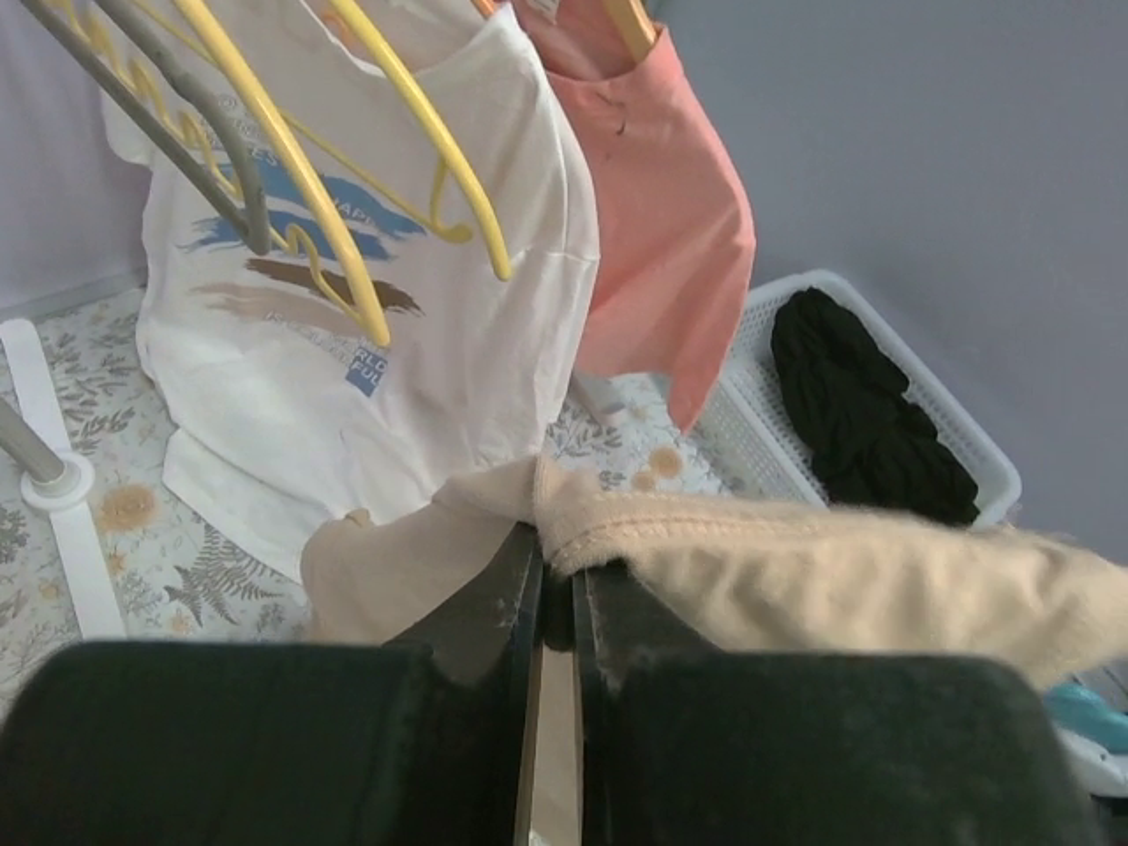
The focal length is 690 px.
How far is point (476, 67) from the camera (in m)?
0.38
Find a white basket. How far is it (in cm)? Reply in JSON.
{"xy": [746, 423], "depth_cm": 71.4}
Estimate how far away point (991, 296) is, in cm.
73.0
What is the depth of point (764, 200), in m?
0.89
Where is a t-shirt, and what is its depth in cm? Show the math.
Location: (675, 215)
Edge pixels: (619, 36), (688, 426)
Size in pixels = √((688 − 619)² + (426 − 36)²) = 396 px
Actual size ≈ 30.7 cm
Distance = focal length × actual size / size in pixels = 690 × 30.7 / 396 = 53.5 cm
